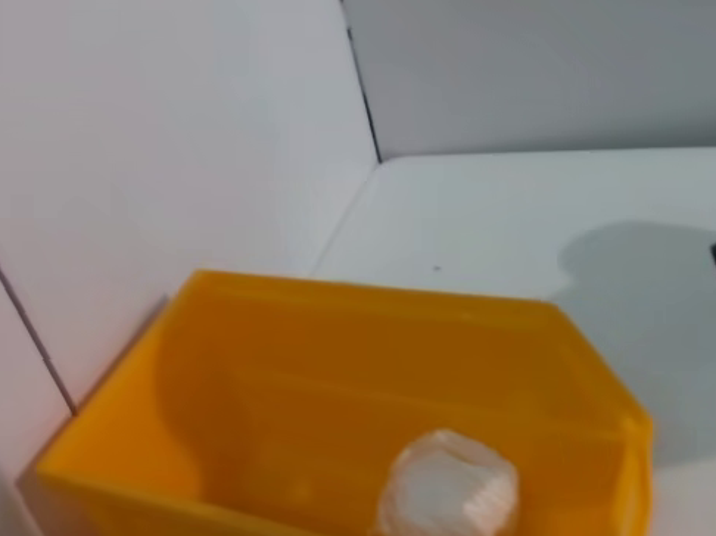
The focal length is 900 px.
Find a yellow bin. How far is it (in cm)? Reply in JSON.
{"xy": [230, 458], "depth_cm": 48.3}
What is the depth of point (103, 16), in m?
0.442
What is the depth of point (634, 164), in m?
0.631
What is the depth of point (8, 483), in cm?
39.5
